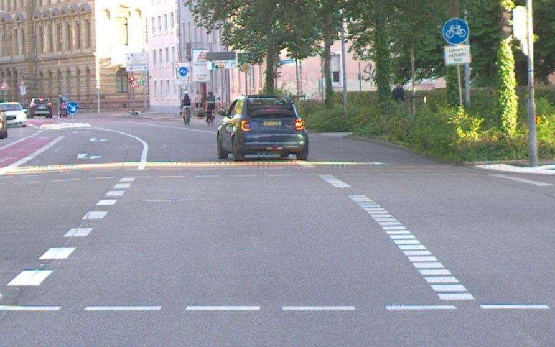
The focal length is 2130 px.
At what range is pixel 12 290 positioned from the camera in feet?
52.7

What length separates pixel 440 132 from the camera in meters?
50.9

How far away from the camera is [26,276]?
18023 mm

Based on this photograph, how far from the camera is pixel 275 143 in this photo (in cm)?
4737

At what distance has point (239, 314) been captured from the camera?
14.9 meters

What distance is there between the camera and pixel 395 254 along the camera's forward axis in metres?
20.3

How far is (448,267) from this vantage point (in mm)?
18668

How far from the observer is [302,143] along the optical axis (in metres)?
47.4
